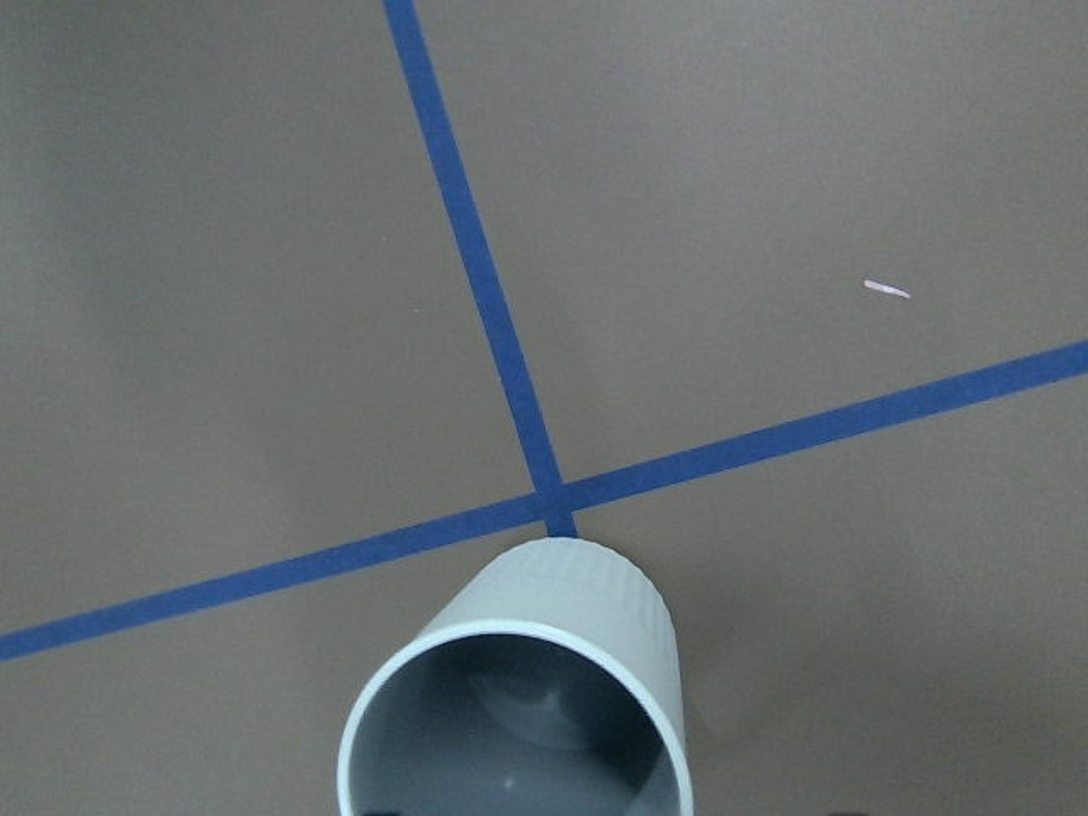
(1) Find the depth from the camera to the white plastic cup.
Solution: 0.269 metres
